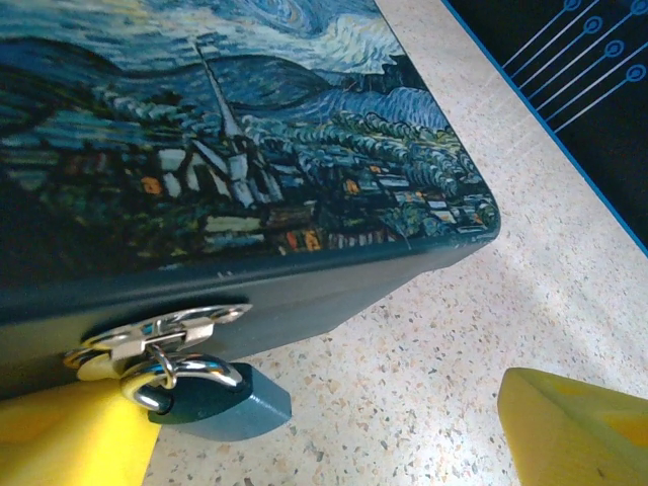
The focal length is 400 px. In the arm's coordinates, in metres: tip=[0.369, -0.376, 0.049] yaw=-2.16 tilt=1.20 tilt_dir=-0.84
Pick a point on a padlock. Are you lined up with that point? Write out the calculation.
Padlock: pixel (218, 404)
Where the gripper would land if lowered straight down: (262, 419)
Error right in the image ~ -0.025 m
Error up in the image ~ -0.007 m, after correcting for the viewing angle (in raw pixels, the point is above the landing spot)
Image right, in the arm's axes = (cos(yaw), sin(yaw)) = (cos(-2.16), sin(-2.16)) = (-0.556, -0.831)
Image up, in the arm's axes = (-sin(yaw), cos(yaw)) = (0.831, -0.556)
Move = error right * image right + error up * image up = -0.025 * (-0.556, -0.831) + (-0.007) * (0.831, -0.556) = (0.008, 0.025) m
New position = tip + move = (0.369, -0.376) + (0.008, 0.025) = (0.377, -0.351) m
Length of the move = sqrt(0.008**2 + 0.025**2) = 0.026 m
Lined up (within 0.02 m)? 0.026 >= 0.02, so no
